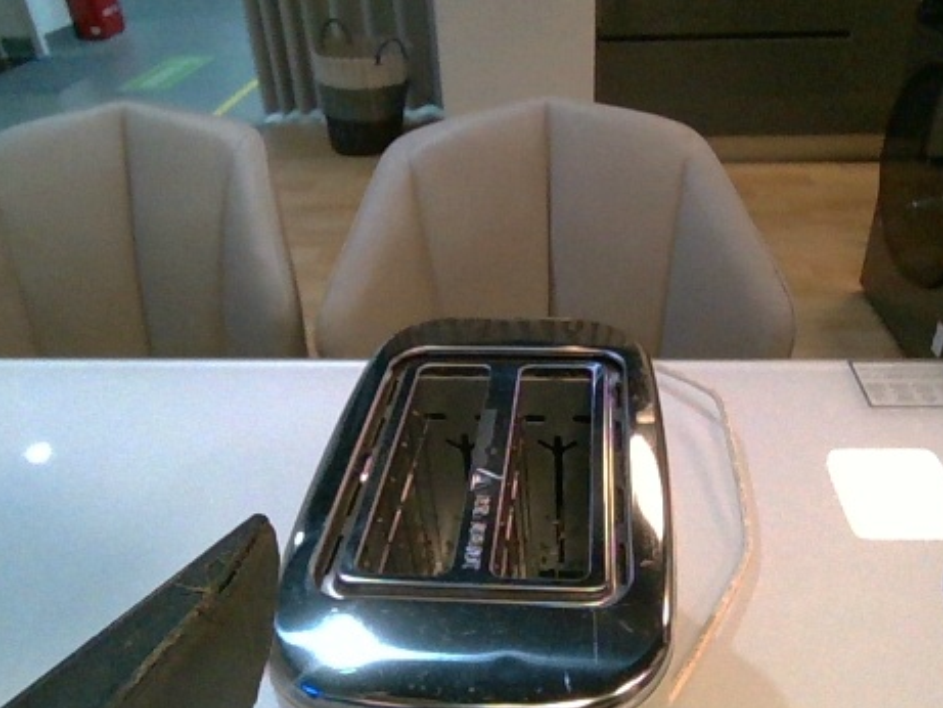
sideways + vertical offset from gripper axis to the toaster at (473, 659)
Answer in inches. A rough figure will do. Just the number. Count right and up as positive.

-1, -6

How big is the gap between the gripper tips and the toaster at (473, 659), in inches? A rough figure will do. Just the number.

7

